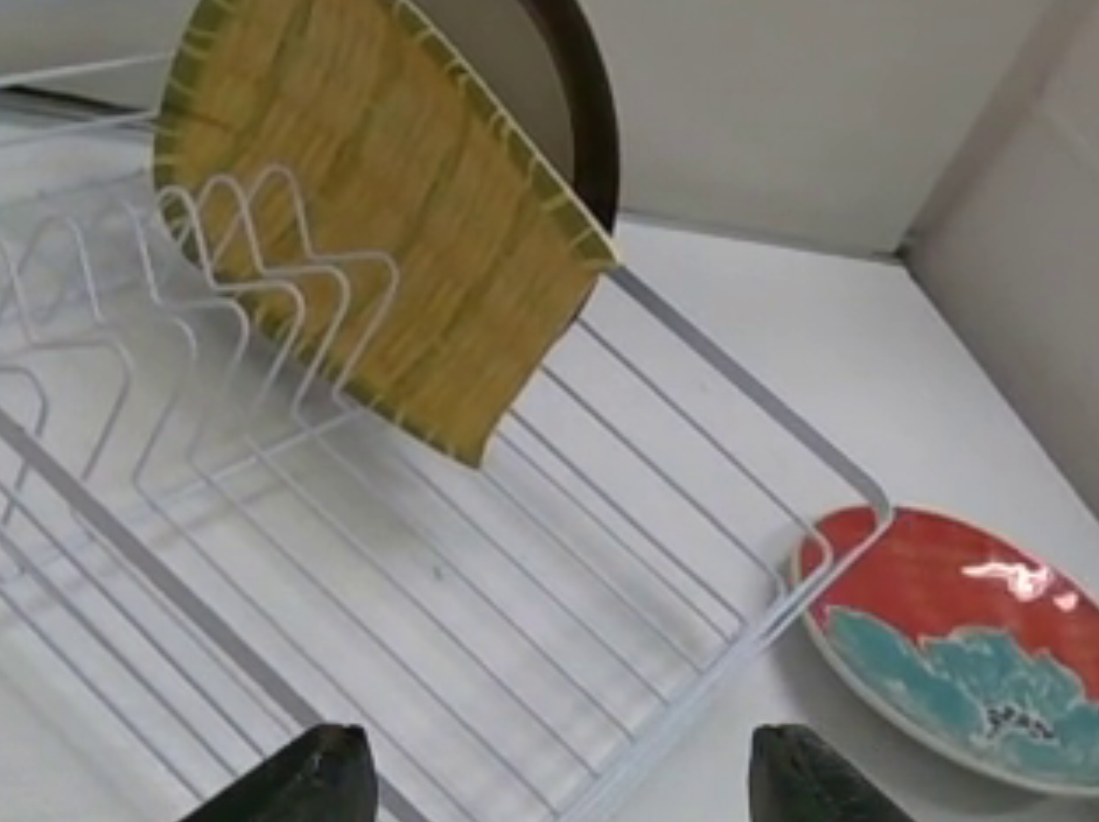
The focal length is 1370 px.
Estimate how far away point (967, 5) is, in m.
0.942
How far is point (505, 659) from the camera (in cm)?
58.1
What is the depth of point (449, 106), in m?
0.521
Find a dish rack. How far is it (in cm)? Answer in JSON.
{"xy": [222, 543], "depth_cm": 54.8}
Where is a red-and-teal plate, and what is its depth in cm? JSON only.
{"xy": [960, 631], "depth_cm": 71.8}
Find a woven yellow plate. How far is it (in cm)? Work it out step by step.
Pixel: (313, 71)
Opposite edges: (189, 24), (541, 360)
Apparent size = √((541 − 189)² + (360 − 24)²) = 487 px
True size ≈ 20.1 cm
Depth = focal length × true size ÷ apparent size = 1370 × 20.1 ÷ 487 = 56.5 cm
